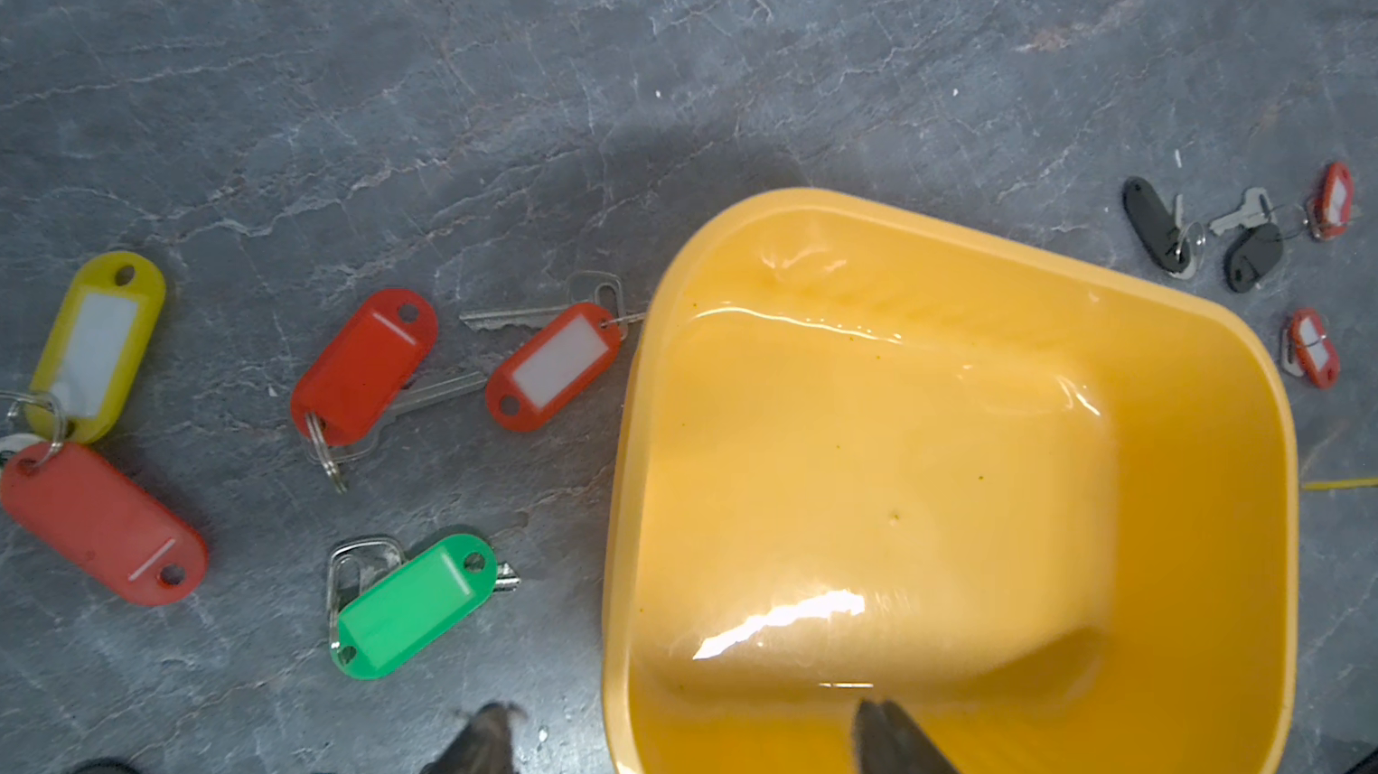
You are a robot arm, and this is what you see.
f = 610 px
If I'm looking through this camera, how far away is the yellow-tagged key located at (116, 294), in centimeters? Approx. 15.8 centimeters
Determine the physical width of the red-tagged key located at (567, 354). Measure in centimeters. Approx. 2.2 centimeters
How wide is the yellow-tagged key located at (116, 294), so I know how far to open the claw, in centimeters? Approx. 2.3 centimeters
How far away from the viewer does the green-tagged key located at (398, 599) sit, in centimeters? Approx. 17.6 centimeters
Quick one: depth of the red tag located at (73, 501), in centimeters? Approx. 15.0 centimeters
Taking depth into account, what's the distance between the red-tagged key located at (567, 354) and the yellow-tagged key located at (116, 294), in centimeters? Approx. 11.8 centimeters
